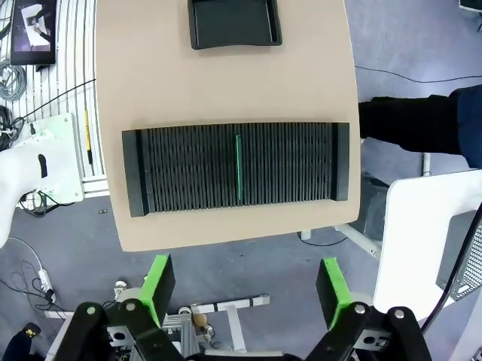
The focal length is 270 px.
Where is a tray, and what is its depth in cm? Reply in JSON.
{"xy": [234, 22], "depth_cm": 51.3}
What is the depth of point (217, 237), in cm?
60.8
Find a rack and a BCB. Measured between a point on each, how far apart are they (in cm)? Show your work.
Rack: at (181, 169), depth ~ 54.7 cm
BCB: at (239, 168), depth ~ 56.3 cm
Difference in the image plane ~ 11.8 cm
Depth difference = 56.3 - 54.7 = 1.6 cm
Distance = sqrt(difference in the image plane**2 + depth difference**2) = sqrt(11.8**2 + 1.6**2) = 11.9 cm
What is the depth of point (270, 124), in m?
0.56
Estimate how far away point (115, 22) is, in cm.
47.3
